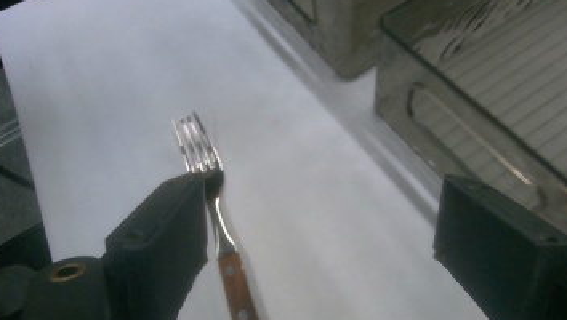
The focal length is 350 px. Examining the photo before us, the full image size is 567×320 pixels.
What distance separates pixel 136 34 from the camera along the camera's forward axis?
33.0 centimetres

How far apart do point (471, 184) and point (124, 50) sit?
32.1 cm

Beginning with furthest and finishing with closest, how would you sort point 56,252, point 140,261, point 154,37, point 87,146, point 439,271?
1. point 154,37
2. point 87,146
3. point 56,252
4. point 439,271
5. point 140,261

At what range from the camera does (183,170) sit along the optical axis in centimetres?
25.1

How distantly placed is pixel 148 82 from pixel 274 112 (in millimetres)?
118

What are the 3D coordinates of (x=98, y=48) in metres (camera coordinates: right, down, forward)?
(-0.172, -0.103, 0.328)

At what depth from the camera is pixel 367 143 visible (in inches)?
9.36

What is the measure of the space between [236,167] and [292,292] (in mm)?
93

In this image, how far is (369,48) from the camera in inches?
9.62

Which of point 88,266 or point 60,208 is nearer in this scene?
point 88,266

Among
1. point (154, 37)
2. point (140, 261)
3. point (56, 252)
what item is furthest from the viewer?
point (154, 37)

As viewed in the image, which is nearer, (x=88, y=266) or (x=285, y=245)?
(x=88, y=266)

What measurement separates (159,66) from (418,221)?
0.244 meters

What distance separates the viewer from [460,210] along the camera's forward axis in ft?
0.288

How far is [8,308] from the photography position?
276 mm

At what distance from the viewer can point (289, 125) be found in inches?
10.03

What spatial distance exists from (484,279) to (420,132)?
0.138m

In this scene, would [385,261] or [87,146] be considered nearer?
[385,261]

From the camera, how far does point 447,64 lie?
0.256m

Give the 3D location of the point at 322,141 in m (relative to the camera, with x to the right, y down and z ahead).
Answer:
(0.028, -0.013, 0.244)

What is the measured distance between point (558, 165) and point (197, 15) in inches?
12.12

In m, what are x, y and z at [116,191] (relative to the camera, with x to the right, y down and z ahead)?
(-0.121, 0.023, 0.252)

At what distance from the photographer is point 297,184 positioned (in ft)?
0.758
